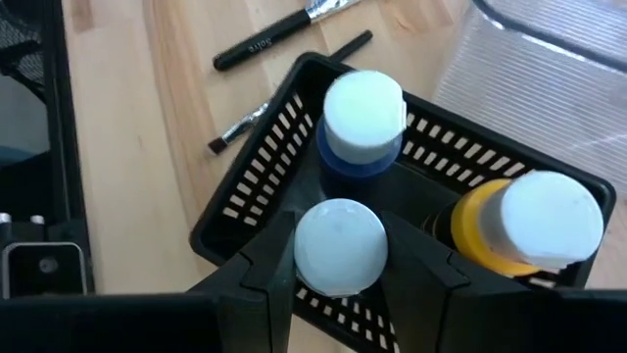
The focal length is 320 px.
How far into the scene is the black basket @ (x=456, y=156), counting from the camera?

Relative to the camera, the black basket @ (x=456, y=156) sits at a depth of 167 millimetres.

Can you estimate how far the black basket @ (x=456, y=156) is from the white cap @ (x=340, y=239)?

The estimated distance from the black basket @ (x=456, y=156) to the white cap @ (x=340, y=239) is 108 millimetres.

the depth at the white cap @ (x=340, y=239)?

The white cap @ (x=340, y=239) appears at a camera distance of 88 millimetres.

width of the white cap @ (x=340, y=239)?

Side to side, the width of the white cap @ (x=340, y=239) is about 26 millimetres.

